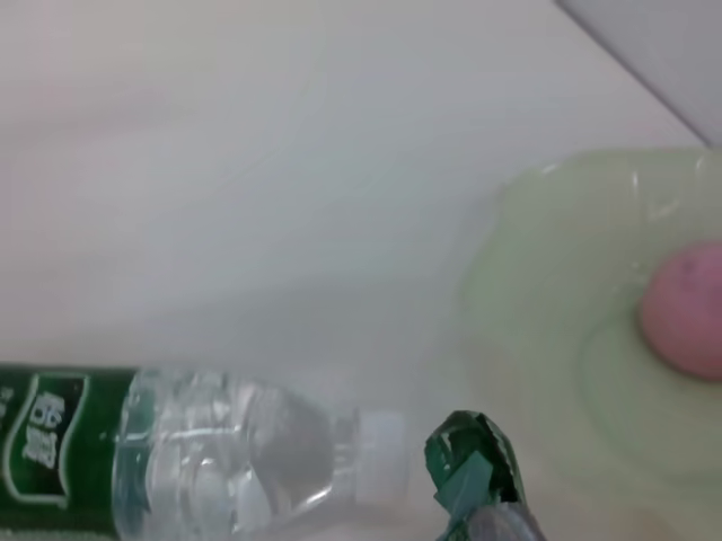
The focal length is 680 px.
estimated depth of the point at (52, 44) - 45.3 cm
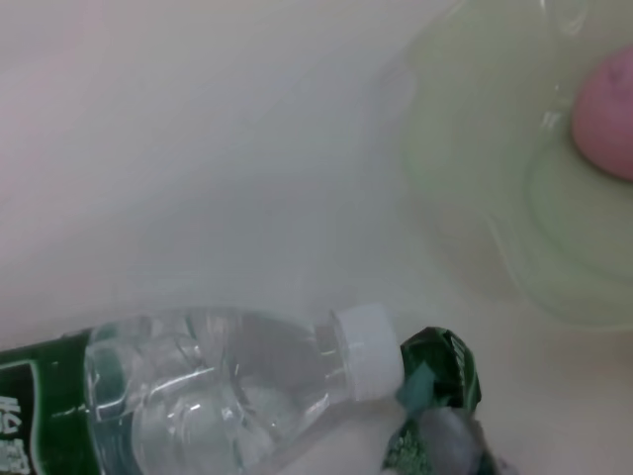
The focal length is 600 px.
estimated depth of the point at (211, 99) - 33.1 cm
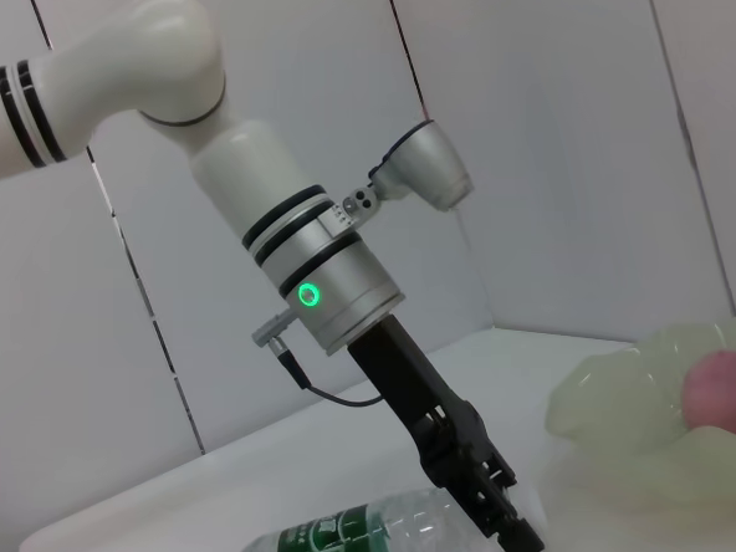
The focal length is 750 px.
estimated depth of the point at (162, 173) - 85.2 cm
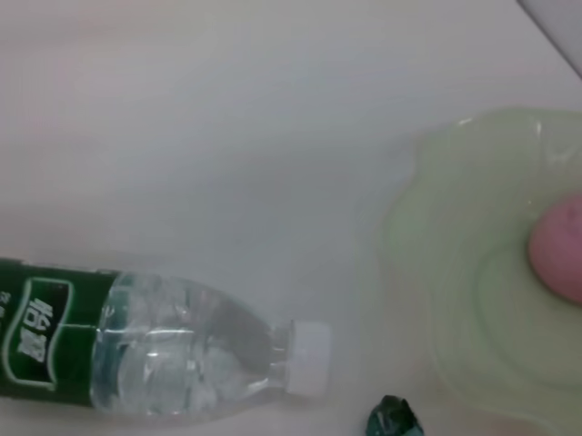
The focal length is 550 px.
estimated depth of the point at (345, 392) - 27.1 cm
